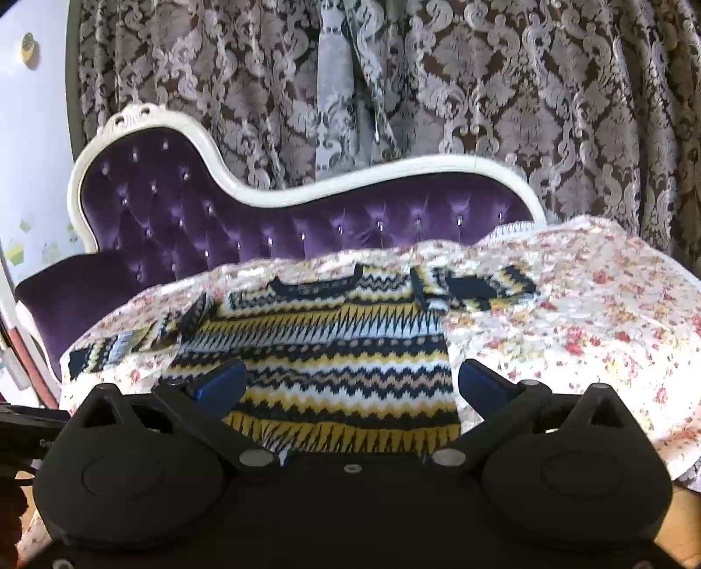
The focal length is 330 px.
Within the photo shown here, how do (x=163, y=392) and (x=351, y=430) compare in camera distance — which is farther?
(x=351, y=430)

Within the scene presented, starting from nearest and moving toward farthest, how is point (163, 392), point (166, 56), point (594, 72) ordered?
point (163, 392) → point (594, 72) → point (166, 56)

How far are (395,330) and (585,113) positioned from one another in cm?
69.8

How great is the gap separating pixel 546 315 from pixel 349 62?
644 mm

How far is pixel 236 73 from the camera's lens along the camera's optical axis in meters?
0.670

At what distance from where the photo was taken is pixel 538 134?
0.602 meters

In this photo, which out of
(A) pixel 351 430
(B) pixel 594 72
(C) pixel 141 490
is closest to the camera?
(C) pixel 141 490

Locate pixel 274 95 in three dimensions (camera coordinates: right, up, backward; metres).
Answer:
(-0.212, 0.505, -0.737)

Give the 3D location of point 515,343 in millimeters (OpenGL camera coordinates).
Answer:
(193, -68, -356)

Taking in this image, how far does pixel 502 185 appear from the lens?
681 mm

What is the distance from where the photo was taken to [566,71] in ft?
1.656

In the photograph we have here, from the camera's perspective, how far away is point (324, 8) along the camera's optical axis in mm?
529

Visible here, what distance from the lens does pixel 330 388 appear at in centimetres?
33.5

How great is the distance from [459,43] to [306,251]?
631 millimetres

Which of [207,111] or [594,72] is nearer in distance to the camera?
[594,72]

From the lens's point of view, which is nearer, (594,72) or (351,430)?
(351,430)

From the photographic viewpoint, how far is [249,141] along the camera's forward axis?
2.481 ft

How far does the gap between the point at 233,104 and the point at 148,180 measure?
31.3 centimetres

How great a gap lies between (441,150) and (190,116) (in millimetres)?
697

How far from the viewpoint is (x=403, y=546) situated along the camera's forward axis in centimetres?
3.6

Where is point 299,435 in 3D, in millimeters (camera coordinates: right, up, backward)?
(-52, -139, -282)

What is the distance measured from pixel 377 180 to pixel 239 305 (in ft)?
1.373

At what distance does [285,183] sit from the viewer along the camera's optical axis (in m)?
0.856
